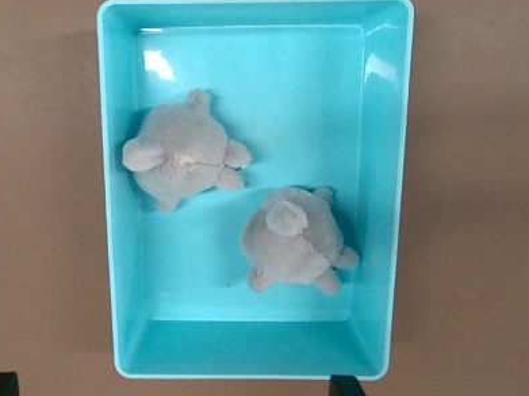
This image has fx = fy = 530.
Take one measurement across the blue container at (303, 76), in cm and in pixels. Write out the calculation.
True size ≈ 24.4 cm
Opposite edges: (106, 187), (401, 187)
Size in the image = 401 - 106 = 295 px
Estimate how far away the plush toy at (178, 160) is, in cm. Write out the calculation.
True size ≈ 9.0 cm
Opposite edges: (141, 187), (224, 130)
Size in the image = sqrt((224 - 141)^2 + (187 - 130)^2) = 101 px
Distance = focal length * true size / size in the image = 530 * 9.0 / 101 = 47.2 cm
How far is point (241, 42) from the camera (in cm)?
50.2
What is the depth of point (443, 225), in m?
0.53
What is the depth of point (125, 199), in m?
0.48
